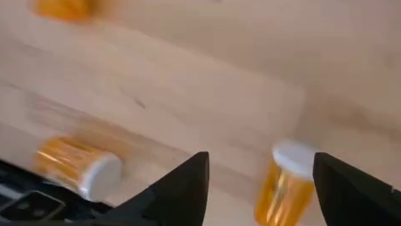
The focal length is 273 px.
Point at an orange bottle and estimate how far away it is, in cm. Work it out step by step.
Location: (284, 189)
Edges: (263, 180), (312, 195)
Span in pixels = √((312 − 263)² + (195 − 180)²) = 51 px
Physical span ≈ 4.1 cm
Distance from the camera = focal length × physical span / span in pixels = 273 × 4.1 / 51 = 21.9 cm
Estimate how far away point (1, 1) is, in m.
0.273
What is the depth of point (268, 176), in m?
0.229
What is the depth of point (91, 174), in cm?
25.1
